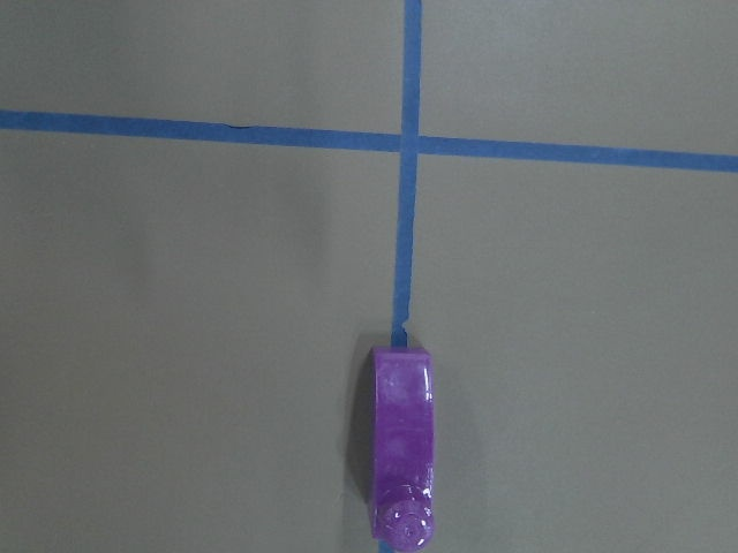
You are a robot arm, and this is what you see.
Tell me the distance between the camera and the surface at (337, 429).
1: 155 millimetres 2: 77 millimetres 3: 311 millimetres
3: 311 millimetres
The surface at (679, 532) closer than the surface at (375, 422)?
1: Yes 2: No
2: No
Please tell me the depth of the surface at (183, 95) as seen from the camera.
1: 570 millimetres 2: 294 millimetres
2: 294 millimetres
